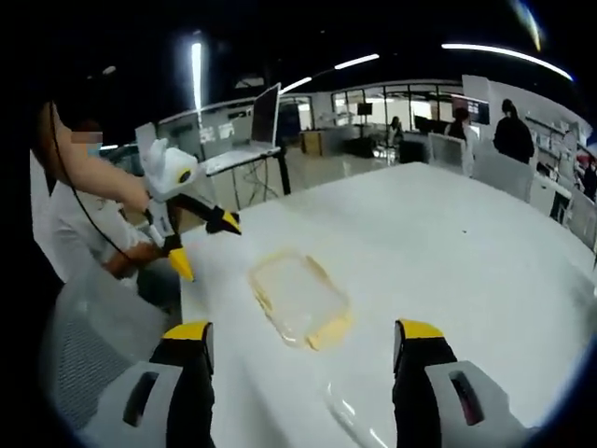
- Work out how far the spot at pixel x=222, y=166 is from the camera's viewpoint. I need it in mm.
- 601 mm
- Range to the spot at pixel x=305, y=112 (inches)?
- 193.2 in
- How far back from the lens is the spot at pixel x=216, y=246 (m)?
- 0.433 m
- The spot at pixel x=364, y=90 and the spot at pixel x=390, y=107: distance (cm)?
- 87.3 cm
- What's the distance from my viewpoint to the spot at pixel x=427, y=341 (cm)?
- 6.9 cm
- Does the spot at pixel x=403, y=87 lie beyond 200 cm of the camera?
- yes
